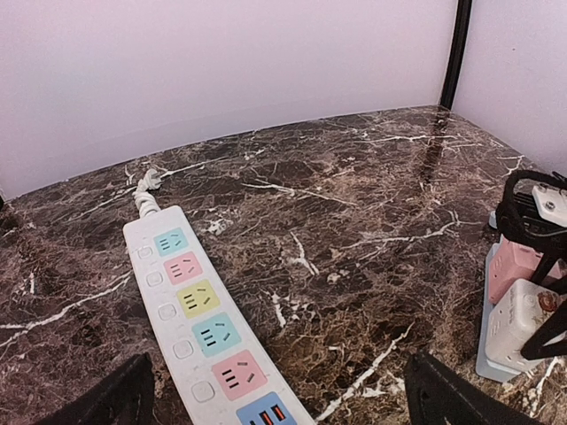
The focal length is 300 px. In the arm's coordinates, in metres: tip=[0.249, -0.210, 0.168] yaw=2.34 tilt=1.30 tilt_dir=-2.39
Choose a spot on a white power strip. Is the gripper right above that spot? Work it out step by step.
White power strip: at (229, 384)
Going straight down, the gripper lands: below the image
Gap right in the image: about -0.037 m
Gap up in the image: about 0.038 m
Image right, in the arm's axes = (cos(yaw), sin(yaw)) = (cos(2.34), sin(2.34)) = (-0.696, 0.718)
Image up, in the arm's axes = (-sin(yaw), cos(yaw)) = (-0.718, -0.696)
Move = gap right * image right + gap up * image up = -0.037 * (-0.696, 0.718) + 0.038 * (-0.718, -0.696) = (-0.002, -0.053) m
Target = tip + move = (0.249, -0.210) + (-0.002, -0.053) = (0.247, -0.263) m
Distance to move = sqrt((-0.002)^2 + (-0.053)^2) = 0.053 m
Lined up (within 0.02 m)? 0.053 >= 0.02, so no
